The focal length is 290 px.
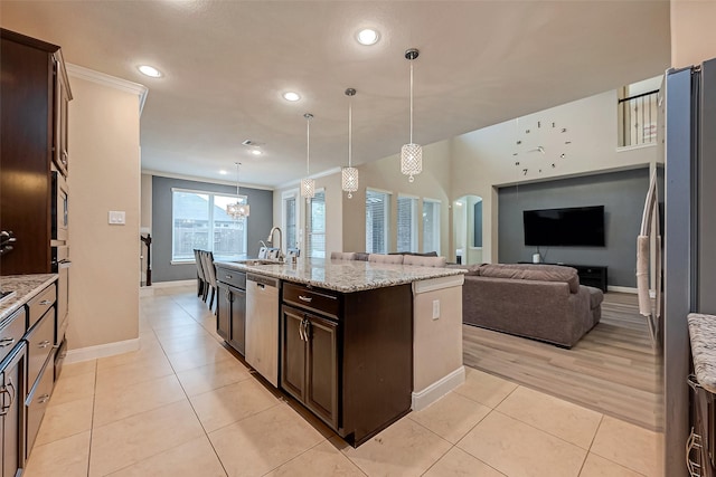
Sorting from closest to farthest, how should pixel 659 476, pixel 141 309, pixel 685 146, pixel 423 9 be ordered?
pixel 685 146 → pixel 659 476 → pixel 423 9 → pixel 141 309

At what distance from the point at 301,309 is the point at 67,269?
7.42 feet

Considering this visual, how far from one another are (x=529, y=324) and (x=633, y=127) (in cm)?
541

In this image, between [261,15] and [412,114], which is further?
[412,114]

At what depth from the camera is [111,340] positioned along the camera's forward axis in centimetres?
275

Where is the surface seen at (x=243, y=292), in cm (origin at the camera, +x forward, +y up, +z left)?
(250, -46, 99)

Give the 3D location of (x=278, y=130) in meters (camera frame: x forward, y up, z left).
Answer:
(3.95, 1.47, 1.08)

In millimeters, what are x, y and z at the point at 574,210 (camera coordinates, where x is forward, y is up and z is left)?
(6434, 618, -4782)

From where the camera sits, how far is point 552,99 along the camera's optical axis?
3.03 meters

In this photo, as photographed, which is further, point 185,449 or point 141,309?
point 141,309

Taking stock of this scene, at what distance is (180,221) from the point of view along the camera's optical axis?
6.71 metres

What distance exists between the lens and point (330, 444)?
162cm

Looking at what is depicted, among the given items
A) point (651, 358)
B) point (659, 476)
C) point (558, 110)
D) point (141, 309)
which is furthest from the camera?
point (558, 110)

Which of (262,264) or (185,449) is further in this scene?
(262,264)

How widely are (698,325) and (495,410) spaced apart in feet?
4.55

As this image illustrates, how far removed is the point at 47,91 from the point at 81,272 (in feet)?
4.98

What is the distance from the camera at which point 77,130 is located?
102 inches

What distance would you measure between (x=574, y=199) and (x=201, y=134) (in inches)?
296

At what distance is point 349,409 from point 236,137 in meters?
3.97

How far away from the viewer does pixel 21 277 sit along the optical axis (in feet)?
5.81

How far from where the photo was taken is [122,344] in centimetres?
279

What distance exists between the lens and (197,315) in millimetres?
4203

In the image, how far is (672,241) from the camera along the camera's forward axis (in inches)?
39.3
